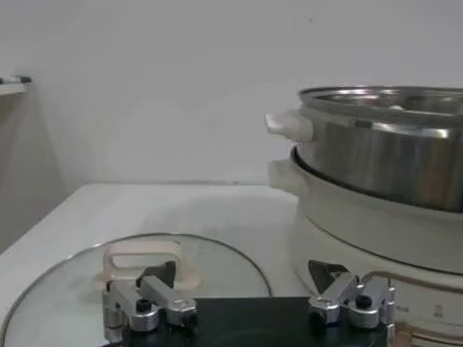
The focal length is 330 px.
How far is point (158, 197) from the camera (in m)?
0.654
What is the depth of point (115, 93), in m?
0.663
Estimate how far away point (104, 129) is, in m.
0.689
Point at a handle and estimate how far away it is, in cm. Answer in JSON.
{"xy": [288, 125], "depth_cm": 34.0}
